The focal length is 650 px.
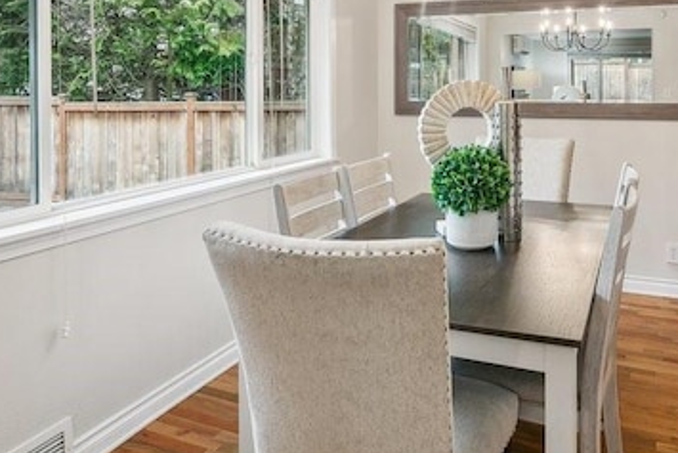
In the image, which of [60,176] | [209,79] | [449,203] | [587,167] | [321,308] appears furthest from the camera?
[587,167]

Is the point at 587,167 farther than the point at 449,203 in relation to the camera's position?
Yes

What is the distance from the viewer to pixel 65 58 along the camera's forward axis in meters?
2.44

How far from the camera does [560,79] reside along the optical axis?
4036mm

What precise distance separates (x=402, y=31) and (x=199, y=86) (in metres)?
1.85

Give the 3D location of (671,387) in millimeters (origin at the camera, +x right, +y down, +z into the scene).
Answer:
(1437, 692, 2742)

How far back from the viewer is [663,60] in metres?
3.75

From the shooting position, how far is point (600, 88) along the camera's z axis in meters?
3.94

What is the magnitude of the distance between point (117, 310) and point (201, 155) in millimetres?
919

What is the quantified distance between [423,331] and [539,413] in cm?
77

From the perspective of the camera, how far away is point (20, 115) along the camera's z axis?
233 cm

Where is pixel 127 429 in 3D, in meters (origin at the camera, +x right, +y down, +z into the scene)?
(-0.80, 0.77, 2.64)

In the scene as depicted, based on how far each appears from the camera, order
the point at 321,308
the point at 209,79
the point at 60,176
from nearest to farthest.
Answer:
the point at 321,308, the point at 60,176, the point at 209,79

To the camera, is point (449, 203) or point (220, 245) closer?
point (220, 245)

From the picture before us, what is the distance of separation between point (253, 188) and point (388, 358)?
2330 mm

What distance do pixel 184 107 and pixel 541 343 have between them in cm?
222

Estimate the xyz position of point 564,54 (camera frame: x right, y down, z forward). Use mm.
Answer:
(1441, -1098, 3981)

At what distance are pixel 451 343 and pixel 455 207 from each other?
0.65m

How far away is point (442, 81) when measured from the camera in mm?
4439

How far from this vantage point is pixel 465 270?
1849 millimetres

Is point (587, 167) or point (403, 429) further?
point (587, 167)

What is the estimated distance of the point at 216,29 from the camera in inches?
127

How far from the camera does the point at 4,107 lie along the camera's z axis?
2278 millimetres
